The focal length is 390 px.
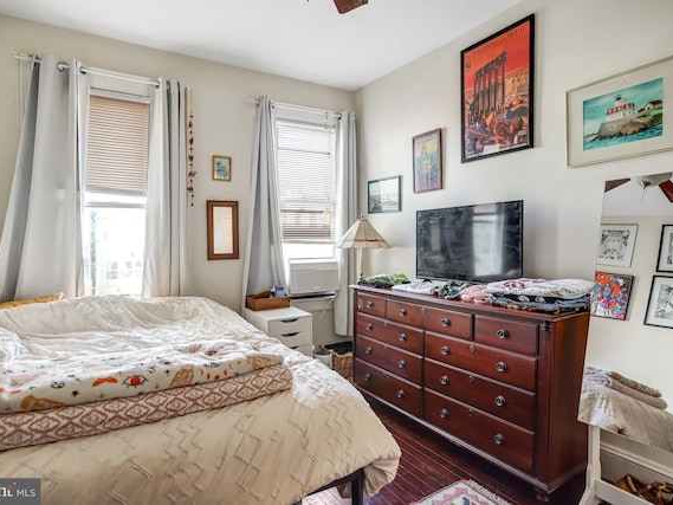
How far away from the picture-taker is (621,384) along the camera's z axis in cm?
171

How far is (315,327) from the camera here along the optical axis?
3.82m

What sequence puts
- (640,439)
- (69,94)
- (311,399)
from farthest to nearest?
1. (69,94)
2. (640,439)
3. (311,399)

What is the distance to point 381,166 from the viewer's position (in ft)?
12.0

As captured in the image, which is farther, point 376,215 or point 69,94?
point 376,215

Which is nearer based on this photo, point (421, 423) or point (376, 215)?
point (421, 423)

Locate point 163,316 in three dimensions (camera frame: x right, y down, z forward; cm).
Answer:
(-118, 44, 266)

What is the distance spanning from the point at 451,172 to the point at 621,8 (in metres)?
1.30

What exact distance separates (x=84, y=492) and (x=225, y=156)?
111 inches

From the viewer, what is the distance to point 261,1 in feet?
7.99

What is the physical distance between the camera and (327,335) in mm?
3889

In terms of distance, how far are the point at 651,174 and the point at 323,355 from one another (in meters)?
2.63

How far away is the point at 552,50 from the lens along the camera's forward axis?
2279 mm

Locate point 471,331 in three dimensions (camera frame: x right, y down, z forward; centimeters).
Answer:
(74, 44, 213)

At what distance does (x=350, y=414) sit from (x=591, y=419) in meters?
1.19

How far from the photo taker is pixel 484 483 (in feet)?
6.58

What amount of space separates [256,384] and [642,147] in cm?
210

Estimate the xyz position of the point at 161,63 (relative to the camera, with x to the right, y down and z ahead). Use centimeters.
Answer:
(-141, -152, 312)

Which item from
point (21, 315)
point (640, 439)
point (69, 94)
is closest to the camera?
point (640, 439)

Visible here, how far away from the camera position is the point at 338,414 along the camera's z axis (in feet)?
4.37

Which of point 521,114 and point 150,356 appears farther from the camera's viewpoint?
point 521,114

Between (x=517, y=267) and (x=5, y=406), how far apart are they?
2.34 meters

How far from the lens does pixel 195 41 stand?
9.73 feet
